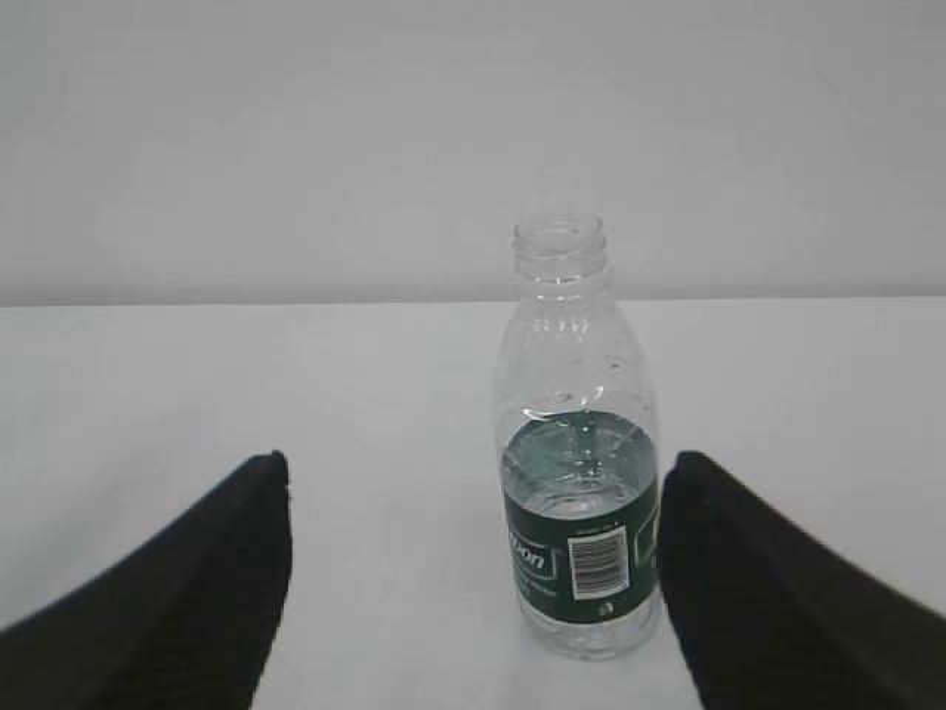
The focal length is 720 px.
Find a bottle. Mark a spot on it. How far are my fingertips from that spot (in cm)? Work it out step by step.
Where the fingertips would meet: pixel (469, 480), depth ≈ 12.1 cm
Bottle: pixel (572, 392), depth ≈ 23.9 cm
Ahead = object depth - fingertip depth = 23.9 - 12.1 = 11.8 cm
Right of the fingertips ≈ 3.3 cm
Down from the fingertips ≈ -0.4 cm
Straight-line distance = sqrt(ahead^2 + right^2 + down^2) = sqrt(11.8^2 + 3.3^2 + (-0.4)^2) = 12.3 cm
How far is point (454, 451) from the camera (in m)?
0.412
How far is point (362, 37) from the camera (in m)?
0.492
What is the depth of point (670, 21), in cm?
45.1
